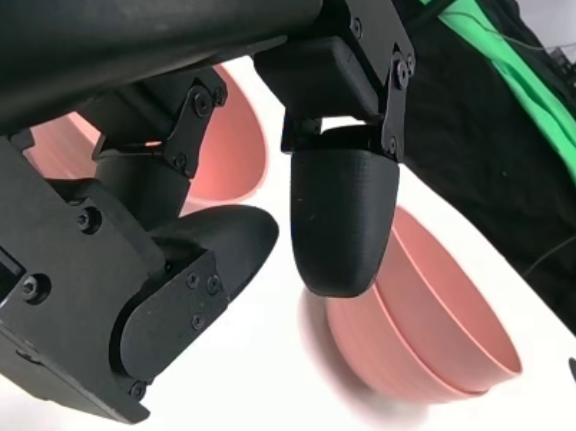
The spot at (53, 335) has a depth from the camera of 3 inches.
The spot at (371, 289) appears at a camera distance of 11 inches.
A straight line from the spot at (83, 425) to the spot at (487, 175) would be 32 inches long.
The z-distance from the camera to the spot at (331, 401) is 12 inches.
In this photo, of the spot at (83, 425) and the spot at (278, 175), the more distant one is the spot at (278, 175).
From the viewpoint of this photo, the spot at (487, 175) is 36 inches away.
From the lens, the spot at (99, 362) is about 4 inches away.
